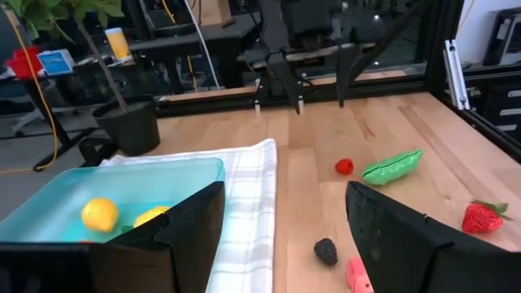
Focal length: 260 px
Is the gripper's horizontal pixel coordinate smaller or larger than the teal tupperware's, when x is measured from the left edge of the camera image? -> larger
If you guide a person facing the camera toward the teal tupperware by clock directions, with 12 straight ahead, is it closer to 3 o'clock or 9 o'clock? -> 3 o'clock
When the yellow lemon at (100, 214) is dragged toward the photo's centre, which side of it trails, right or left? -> left
